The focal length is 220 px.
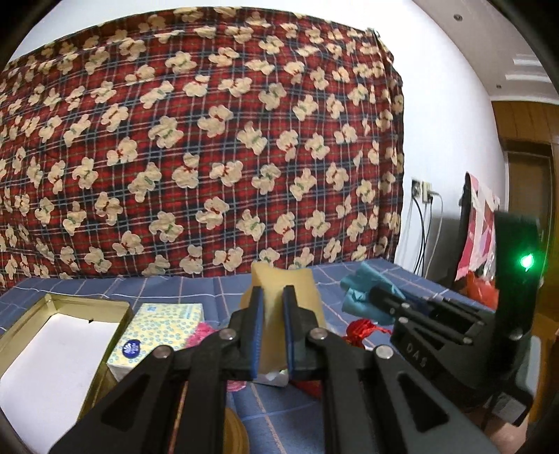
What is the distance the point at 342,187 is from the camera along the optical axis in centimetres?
56.4

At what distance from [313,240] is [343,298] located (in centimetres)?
21.1

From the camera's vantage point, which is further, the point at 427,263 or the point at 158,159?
the point at 427,263

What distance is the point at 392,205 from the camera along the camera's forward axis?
2.032 ft

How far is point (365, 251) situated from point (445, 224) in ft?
1.867

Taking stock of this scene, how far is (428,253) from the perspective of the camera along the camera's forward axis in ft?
2.473

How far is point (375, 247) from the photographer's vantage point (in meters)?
0.675

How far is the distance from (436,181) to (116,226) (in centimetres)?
117.8

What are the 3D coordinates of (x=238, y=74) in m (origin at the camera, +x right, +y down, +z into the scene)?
(-0.084, -0.391, 0.392)

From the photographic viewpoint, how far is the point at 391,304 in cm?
15.1

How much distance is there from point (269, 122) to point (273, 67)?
15.7cm

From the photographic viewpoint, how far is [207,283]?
1.495 feet

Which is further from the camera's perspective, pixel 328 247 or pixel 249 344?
pixel 328 247

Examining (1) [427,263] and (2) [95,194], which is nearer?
(2) [95,194]

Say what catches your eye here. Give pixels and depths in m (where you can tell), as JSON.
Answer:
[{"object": "yellow sponge", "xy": [280, 279], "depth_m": 0.131}, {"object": "blue checked tablecloth", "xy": [175, 290], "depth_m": 0.402}, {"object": "open gold tin", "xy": [66, 335]}, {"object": "cloth", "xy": [360, 290], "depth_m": 0.192}, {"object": "tissue pack", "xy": [157, 335], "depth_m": 0.189}]

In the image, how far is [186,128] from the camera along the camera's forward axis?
0.381m

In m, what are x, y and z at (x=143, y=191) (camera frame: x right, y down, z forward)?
(-0.274, -0.100, 0.384)

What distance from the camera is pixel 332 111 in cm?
51.8
